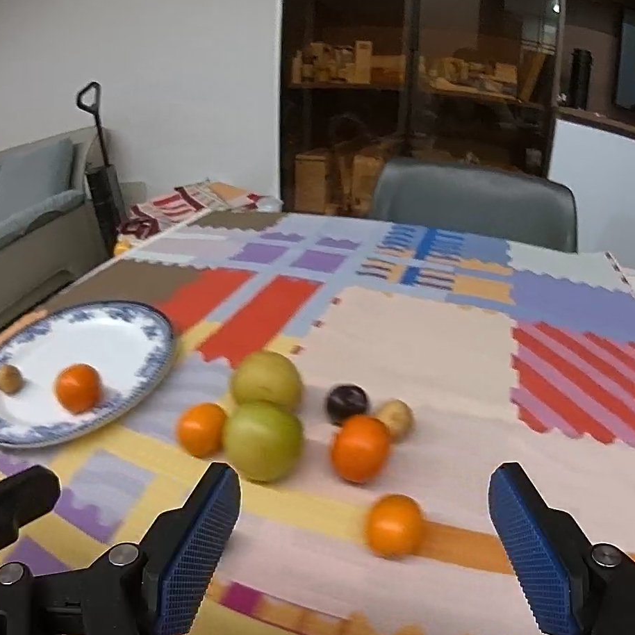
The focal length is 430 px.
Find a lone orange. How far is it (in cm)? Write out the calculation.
Pixel: (393, 523)
Edges: (363, 526), (426, 526)
Apparent span = 426 - 363 = 63 px
Physical span ≈ 3.2 cm
Depth = focal length * physical span / apparent span = 430 * 3.2 / 63 = 21.8 cm
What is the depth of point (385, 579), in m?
0.201
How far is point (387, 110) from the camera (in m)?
1.214
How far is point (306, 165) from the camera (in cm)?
134.2
